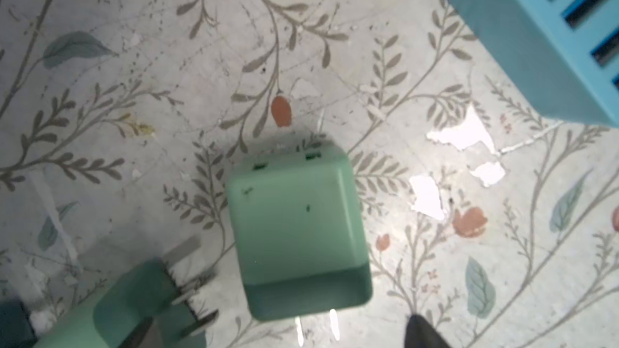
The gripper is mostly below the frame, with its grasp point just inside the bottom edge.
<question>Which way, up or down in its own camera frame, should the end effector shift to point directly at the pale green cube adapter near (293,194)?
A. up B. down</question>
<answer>A. up</answer>
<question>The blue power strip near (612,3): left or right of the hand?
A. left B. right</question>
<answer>B. right</answer>
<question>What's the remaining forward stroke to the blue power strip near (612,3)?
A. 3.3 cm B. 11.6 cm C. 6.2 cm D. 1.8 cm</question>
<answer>A. 3.3 cm</answer>
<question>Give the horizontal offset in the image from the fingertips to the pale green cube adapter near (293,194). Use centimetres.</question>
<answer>0.5 cm to the right</answer>
